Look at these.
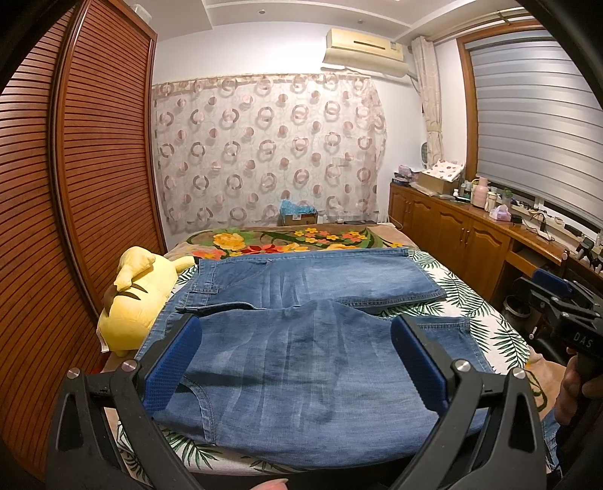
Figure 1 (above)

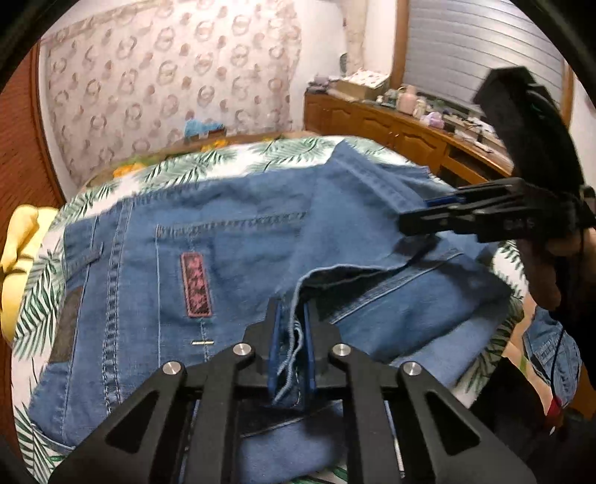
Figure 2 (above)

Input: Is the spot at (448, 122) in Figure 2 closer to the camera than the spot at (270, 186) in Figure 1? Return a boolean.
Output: True
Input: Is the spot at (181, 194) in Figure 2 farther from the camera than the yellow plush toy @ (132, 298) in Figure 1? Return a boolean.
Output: False
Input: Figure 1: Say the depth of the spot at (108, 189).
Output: Approximately 0.66 m.
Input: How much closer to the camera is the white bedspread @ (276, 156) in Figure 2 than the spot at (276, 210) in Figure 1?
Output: 1.81 m.
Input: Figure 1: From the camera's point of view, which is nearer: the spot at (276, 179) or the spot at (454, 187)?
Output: The spot at (454, 187).
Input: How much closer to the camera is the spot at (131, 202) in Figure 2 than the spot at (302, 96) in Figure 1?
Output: 1.61 m.
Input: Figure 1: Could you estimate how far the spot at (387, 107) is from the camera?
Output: Approximately 1.90 m.
